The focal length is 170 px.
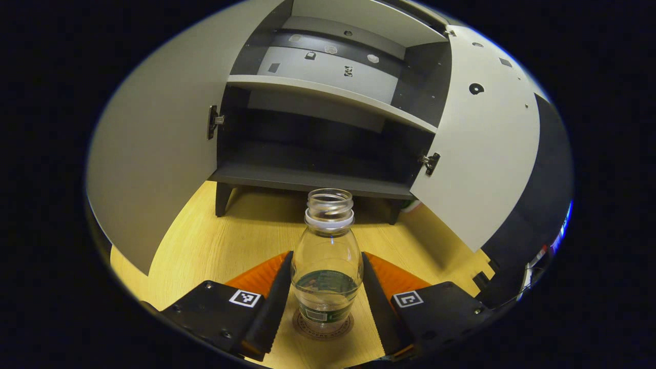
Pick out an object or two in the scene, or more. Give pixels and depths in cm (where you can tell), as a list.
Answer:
- bottle (327, 261): 10.8 cm
- coaster (324, 333)

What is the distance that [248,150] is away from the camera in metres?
0.35

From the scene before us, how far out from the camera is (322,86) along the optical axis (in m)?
0.21

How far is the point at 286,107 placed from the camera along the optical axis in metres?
0.43

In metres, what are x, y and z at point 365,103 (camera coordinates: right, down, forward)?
(0.066, -0.164, 0.247)

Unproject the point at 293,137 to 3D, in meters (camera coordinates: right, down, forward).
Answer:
(-0.103, -0.174, 0.481)

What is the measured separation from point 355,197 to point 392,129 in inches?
10.93

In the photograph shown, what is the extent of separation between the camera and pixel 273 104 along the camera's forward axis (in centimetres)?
42.0

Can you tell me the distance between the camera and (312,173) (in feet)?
1.04

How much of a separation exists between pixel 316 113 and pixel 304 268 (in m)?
0.48

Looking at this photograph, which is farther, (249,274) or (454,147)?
(454,147)

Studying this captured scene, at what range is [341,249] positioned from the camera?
112 millimetres

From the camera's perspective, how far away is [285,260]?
126mm

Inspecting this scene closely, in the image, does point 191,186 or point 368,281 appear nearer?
point 368,281

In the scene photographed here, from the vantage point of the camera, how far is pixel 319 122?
0.48 m

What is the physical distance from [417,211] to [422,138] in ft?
0.96

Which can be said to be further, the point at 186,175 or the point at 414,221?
the point at 414,221

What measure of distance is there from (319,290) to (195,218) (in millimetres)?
323
